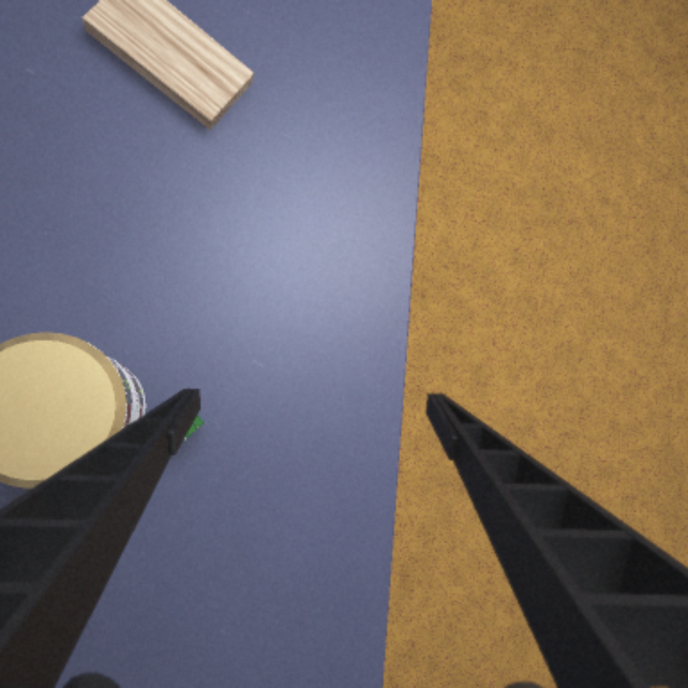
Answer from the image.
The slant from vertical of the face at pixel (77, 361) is 89°.
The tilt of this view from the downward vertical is 20°.
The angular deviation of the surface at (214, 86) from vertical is 90°.
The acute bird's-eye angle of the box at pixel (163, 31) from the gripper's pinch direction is 34°.
